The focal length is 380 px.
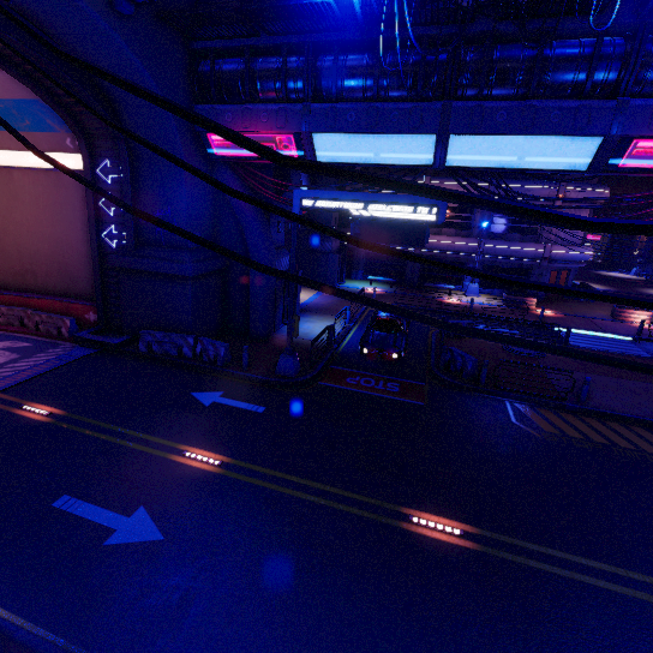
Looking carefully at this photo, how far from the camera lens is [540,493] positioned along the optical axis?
420 inches

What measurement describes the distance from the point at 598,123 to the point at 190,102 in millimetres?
14500

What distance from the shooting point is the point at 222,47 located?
1412cm

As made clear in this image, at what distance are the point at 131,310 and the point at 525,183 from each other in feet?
96.0

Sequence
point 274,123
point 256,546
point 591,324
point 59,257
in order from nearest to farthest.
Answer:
1. point 256,546
2. point 274,123
3. point 59,257
4. point 591,324

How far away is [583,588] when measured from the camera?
26.7 feet

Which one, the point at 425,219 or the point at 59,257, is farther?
the point at 59,257

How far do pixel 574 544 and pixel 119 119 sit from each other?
65.9ft

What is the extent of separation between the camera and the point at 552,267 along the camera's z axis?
3239 centimetres

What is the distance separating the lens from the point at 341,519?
9174mm

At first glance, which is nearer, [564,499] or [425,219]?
[564,499]

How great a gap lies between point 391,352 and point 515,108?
10042 millimetres

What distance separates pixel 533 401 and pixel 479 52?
498 inches

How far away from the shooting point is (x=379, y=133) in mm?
13675

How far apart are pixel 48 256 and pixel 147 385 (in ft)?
35.1

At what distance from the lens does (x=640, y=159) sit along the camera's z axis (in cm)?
1259

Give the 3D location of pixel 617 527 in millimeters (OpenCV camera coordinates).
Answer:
(6951, 4799, 9804)

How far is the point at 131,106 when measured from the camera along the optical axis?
14.2 meters

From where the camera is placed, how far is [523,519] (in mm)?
9759

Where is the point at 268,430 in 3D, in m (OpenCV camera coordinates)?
(-1.89, 3.27, 12.27)

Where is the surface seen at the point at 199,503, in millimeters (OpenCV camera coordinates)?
(-3044, 4201, 9182)

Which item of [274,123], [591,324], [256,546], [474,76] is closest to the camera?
[256,546]

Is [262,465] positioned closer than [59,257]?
Yes
